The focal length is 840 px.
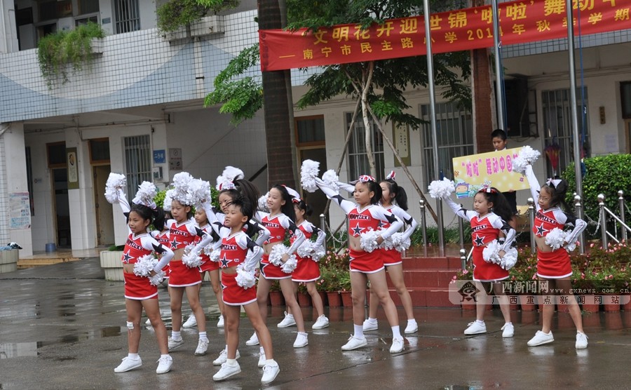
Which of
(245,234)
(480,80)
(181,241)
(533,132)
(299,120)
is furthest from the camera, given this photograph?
(299,120)

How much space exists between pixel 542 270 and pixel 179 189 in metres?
3.51

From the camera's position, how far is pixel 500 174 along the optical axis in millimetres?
10672

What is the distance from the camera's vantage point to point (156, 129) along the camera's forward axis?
20.4m

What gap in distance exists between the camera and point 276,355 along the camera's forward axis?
818cm

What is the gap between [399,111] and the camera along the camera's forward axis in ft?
45.2

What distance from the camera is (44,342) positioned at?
9820 millimetres

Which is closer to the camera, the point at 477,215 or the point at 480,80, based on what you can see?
the point at 477,215

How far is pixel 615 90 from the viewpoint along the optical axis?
15.0 metres

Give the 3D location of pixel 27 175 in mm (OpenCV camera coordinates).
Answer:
(-8021, -537, 23484)

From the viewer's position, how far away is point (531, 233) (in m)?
10.6

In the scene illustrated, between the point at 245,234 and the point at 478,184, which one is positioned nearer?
the point at 245,234

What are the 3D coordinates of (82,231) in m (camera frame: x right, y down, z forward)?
(-6.08, 0.94, 21.98)

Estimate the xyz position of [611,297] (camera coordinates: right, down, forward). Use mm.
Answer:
(3337, 1149, 9492)

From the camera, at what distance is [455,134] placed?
16672 mm

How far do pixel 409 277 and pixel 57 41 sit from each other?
12467mm

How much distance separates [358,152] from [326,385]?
11477mm

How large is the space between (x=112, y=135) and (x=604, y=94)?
12044 millimetres

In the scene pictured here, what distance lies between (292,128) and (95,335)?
476 centimetres

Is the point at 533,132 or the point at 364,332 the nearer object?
the point at 364,332

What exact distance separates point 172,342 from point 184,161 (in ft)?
39.8

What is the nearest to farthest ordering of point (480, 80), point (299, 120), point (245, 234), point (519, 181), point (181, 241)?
1. point (245, 234)
2. point (181, 241)
3. point (519, 181)
4. point (480, 80)
5. point (299, 120)

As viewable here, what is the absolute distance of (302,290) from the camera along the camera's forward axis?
1134 cm
